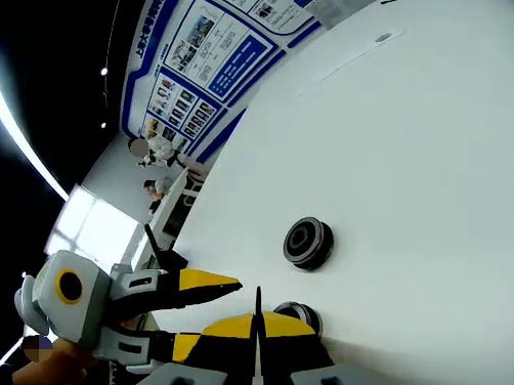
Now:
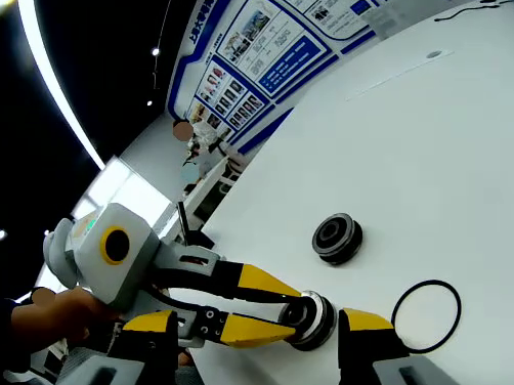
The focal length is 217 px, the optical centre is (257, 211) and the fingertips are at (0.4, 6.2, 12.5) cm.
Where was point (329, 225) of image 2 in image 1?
[297, 232]
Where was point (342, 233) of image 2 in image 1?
[312, 238]
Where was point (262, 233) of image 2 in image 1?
[232, 246]
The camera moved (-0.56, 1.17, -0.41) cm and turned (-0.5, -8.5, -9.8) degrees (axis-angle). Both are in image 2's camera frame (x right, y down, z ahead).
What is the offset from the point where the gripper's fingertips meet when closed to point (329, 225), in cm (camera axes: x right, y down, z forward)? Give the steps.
Same point in image 1: (297, 232)
Lens distortion: small
Corrected for the turn = (297, 232) rotated by (0.5, 8.5, 9.8) degrees = (327, 240)
Disparity in y = 240 - 225 = 15 px
Pixels from centre = 240 - 211 = 29 px
Depth = (focal length * move down - pixels from centre * move ahead) / disparity = (217 * 1.17 - 29 * (-0.41)) / 15 = (253.89 - (-11.89)) / 15 = 265.78 / 15 = 17.7 cm
Right of the camera ≈ 6.1 cm
Down from the camera ≈ 1.2 cm
Offset = (right, down, depth) - fingertips = (6.1, 1.2, 17.7) - (0.4, 6.2, 12.5) = (5.7, -5.0, 5.2) cm
Between the fingers? no
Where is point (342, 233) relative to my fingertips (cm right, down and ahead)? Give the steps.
Same point in image 1: (312, 238)
Lens distortion: small
Corrected for the turn = (312, 238) rotated by (0.5, 8.5, 9.8) degrees = (342, 250)
Disparity in y = 250 - 233 = 17 px
Pixels from centre = 250 - 211 = 39 px
Depth = (focal length * move down - pixels from centre * move ahead) / disparity = (217 * 1.17 - 39 * (-0.41)) / 17 = (253.89 - (-15.99)) / 17 = 269.88 / 17 = 15.9 cm
Right of the camera ≈ 6.6 cm
Down from the camera ≈ 1.7 cm
Offset = (right, down, depth) - fingertips = (6.6, 1.7, 15.9) - (0.4, 6.2, 12.5) = (6.2, -4.5, 3.4) cm
Between the fingers? no
